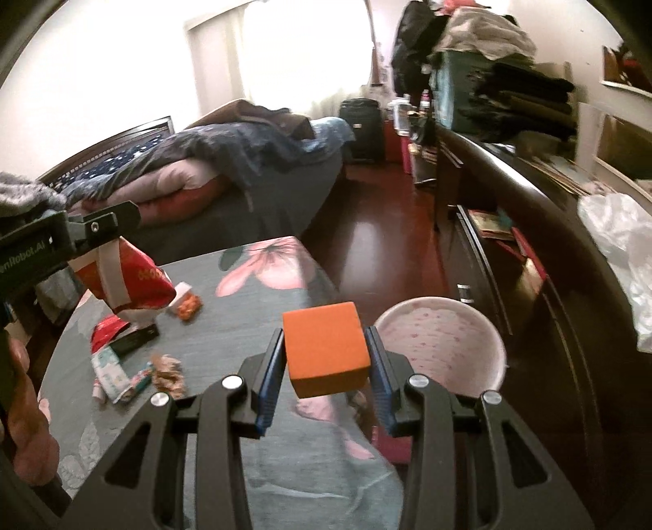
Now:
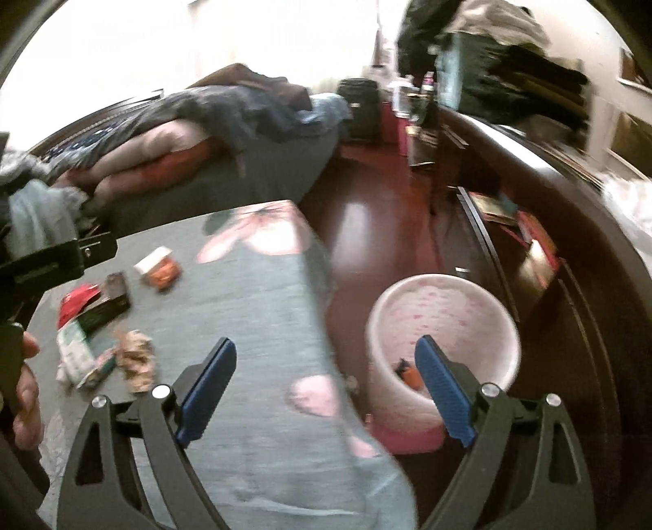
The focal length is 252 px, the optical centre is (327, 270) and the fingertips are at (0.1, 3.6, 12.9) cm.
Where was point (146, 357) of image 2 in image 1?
[177, 376]
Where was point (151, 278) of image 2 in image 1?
[176, 310]
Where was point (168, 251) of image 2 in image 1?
[189, 287]
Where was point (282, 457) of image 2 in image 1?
[287, 452]
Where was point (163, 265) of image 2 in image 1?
[185, 299]
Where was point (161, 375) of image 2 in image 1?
[190, 391]
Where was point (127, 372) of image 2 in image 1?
[161, 389]
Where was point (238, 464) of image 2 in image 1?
[253, 458]
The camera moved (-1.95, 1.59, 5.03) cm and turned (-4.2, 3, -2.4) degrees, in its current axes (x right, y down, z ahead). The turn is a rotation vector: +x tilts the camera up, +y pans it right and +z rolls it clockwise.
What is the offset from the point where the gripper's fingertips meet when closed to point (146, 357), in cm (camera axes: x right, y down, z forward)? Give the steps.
In image 1: (177, 376)
Lens distortion: too large to triangulate
Depth by eye ≈ 17.1 cm
Right of the camera ≈ -16.1 cm
Down from the camera ≈ 7.7 cm
Offset = (right, down, depth) − fingertips = (-16.1, 7.7, 17.1) − (0.1, 3.6, 12.9) = (-16.2, 4.1, 4.2) cm
Would closing now pinch that exact spot? no
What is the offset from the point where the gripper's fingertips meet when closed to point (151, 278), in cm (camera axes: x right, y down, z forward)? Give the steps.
In image 1: (176, 310)
Lens distortion: too large to triangulate
Depth by eye ≈ 26.3 cm
Right of the camera ≈ -22.3 cm
Down from the camera ≈ 0.9 cm
Offset = (right, down, depth) − fingertips = (-22.3, 0.9, 26.3) − (0.1, 3.6, 12.9) = (-22.4, -2.7, 13.4) cm
Would closing now pinch that exact spot? no
